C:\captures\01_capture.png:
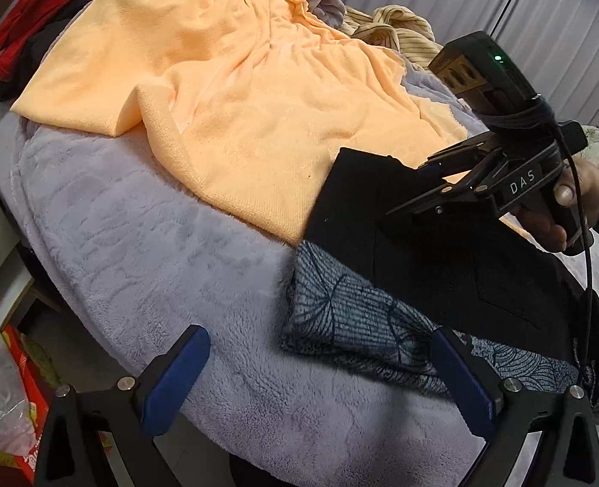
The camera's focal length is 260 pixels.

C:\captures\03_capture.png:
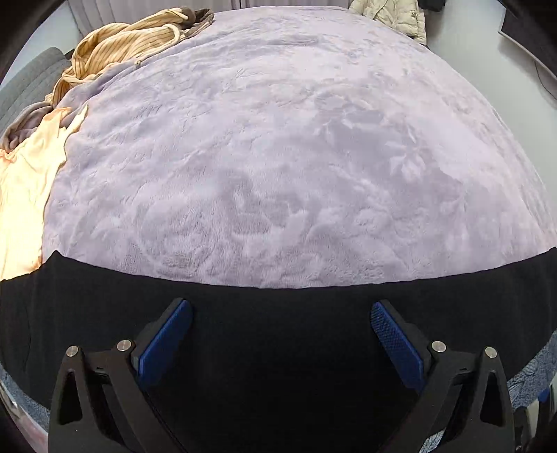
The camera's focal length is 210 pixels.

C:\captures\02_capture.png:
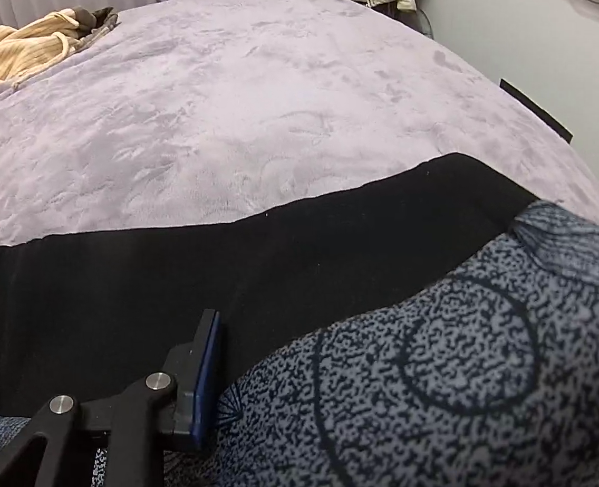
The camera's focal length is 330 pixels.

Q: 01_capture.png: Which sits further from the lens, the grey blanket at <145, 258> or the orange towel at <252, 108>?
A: the orange towel
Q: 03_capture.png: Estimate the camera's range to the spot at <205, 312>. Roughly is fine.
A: 11 centimeters
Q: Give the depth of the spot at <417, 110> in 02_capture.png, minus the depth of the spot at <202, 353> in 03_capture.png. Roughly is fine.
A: 18 centimeters
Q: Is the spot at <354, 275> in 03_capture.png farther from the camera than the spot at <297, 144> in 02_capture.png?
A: no
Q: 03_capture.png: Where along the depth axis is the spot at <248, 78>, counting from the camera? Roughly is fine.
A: 20 centimeters
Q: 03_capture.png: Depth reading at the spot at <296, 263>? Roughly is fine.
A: 12 centimeters
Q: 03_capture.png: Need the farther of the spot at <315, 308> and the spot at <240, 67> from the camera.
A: the spot at <240, 67>
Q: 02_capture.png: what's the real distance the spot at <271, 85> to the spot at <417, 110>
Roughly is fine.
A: 15 centimeters
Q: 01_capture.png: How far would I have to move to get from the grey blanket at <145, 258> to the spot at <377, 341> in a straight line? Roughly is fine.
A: 11 centimeters
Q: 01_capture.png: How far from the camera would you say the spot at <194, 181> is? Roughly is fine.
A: 13 centimeters
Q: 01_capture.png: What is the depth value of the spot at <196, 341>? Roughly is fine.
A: 9 centimeters
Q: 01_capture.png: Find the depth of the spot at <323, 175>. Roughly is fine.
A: 19 centimeters
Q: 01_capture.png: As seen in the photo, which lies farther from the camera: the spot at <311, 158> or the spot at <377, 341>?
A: the spot at <311, 158>
